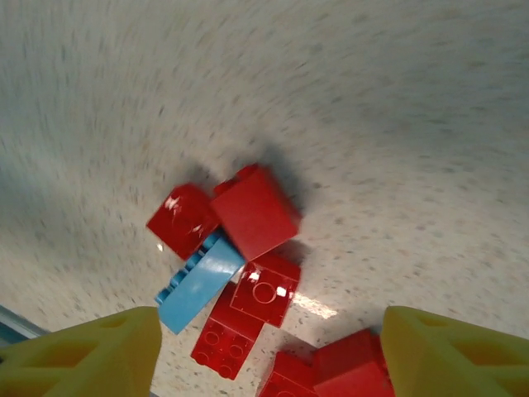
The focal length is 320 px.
Q1. What is the Euclidean distance from the gripper fingertips to the light blue lego at column 208, row 270?
A1. Something like 8.7 cm.

